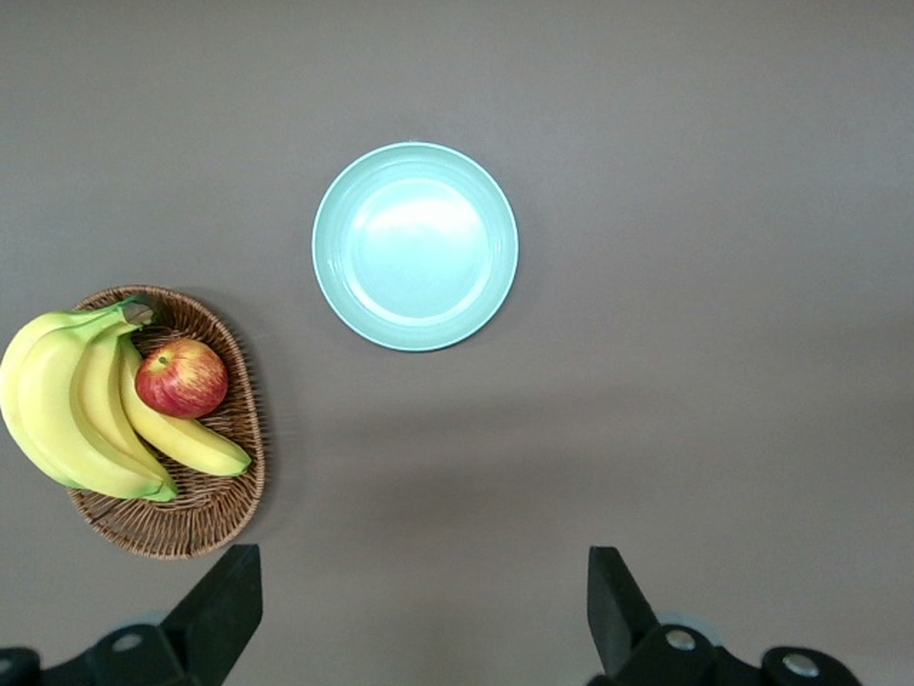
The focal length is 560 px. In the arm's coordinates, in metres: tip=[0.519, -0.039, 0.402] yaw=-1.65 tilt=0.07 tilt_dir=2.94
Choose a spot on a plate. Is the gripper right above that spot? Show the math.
Plate: at (414, 242)
Going straight down, the gripper lands at: (454, 349)
Gap right in the image: about -0.038 m
Gap up in the image: about 0.108 m
Image right, in the arm's axes = (cos(yaw), sin(yaw)) = (cos(-1.65), sin(-1.65)) = (-0.079, -0.997)
Image up, in the arm's axes = (-sin(yaw), cos(yaw)) = (0.997, -0.079)
Move = gap right * image right + gap up * image up = -0.038 * (-0.079, -0.997) + 0.108 * (0.997, -0.079) = (0.111, 0.029) m
Target = tip + move = (0.519, -0.039) + (0.111, 0.029) = (0.630, -0.010) m
Distance to move = sqrt(0.111^2 + 0.029^2) = 0.115 m
Lined up (within 0.02 m)? 0.115 >= 0.02, so no
